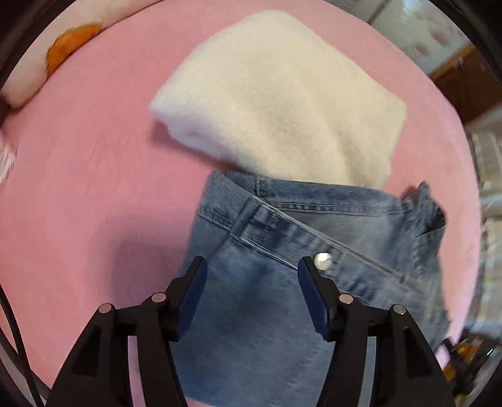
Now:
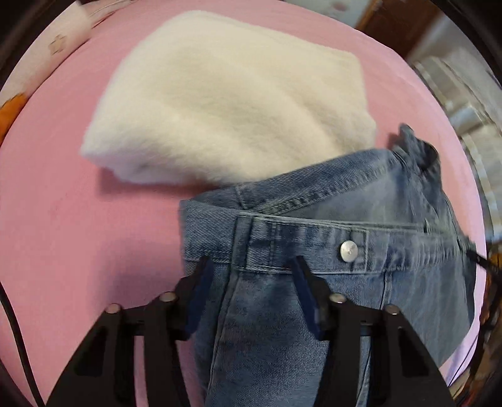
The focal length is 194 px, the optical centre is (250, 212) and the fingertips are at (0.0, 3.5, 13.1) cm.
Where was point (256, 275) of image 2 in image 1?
[244, 246]
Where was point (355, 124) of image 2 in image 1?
[372, 165]
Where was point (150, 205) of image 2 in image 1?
[187, 165]
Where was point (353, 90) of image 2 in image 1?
[384, 136]
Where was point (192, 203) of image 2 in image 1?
[220, 175]
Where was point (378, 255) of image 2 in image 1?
[345, 277]
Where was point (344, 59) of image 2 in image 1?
[394, 105]
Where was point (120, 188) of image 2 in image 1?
[168, 142]
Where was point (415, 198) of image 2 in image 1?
[407, 250]
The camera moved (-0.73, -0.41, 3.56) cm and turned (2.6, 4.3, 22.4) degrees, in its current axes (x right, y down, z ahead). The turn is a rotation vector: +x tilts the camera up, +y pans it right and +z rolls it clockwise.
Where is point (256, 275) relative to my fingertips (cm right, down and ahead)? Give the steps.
Same point in image 1: (244, 246)
Lens distortion: too large to triangulate
Estimated depth ≈ 13.0 cm
Right of the camera ≈ 0.4 cm
Down from the camera ≈ 4.4 cm
From the fingertips = (right, down, depth) - fingertips = (0.4, 4.4, 13.0) - (0.0, 3.5, 13.1) = (0.4, 0.9, -0.1) cm
If I closed now, would that point be between the fingertips? yes
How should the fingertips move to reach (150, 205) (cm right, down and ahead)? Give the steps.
Same point in image 1: (187, 165)
Lens distortion: small
Corrected for the turn = (187, 165) rotated by (-2.6, -4.3, -22.4) degrees = (159, 204)
Parallax in x = 159 - 150 = 9 px, too small to triangulate
Estimated depth ≈ 14.1 cm
Right of the camera ≈ -8.0 cm
Down from the camera ≈ -0.5 cm
From the fingertips = (right, down, depth) - fingertips = (-8.0, -0.5, 14.1) - (0.0, 3.5, 13.1) = (-8.0, -4.0, 1.0) cm
If I closed now, would that point be between the fingertips? no
